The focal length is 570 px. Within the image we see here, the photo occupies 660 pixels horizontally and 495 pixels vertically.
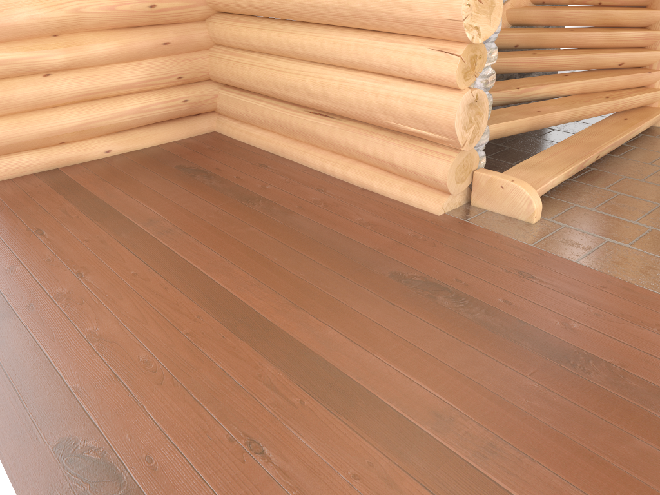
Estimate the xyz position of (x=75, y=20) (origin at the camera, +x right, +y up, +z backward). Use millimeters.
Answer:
(-2162, 1921, -4848)

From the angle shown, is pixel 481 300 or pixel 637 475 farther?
pixel 481 300

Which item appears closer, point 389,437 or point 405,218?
point 389,437

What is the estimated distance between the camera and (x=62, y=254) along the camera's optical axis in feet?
12.2

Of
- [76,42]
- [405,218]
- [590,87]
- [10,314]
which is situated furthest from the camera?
[590,87]

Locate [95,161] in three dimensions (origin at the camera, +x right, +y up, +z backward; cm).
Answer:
(-220, 81, -536)

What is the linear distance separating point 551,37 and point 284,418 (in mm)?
4915

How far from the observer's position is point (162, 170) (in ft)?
16.7

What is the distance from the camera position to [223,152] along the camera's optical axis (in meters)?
5.51

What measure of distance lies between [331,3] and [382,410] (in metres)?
3.06

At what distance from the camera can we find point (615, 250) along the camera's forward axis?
361cm

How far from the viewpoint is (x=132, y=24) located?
523 cm

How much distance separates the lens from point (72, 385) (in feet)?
8.54

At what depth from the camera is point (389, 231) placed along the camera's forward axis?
391 cm

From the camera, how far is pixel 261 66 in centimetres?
524

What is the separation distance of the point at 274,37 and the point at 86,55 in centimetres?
167

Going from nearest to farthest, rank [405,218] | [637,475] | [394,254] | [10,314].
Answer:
1. [637,475]
2. [10,314]
3. [394,254]
4. [405,218]

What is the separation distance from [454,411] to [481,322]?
0.68 meters

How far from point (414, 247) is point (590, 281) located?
1.05m

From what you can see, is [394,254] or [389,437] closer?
[389,437]

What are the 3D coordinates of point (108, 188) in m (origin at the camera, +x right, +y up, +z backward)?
(-1.84, 0.49, -4.74)

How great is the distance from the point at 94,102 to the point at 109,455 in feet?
13.0

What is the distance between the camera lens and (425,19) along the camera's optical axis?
367cm
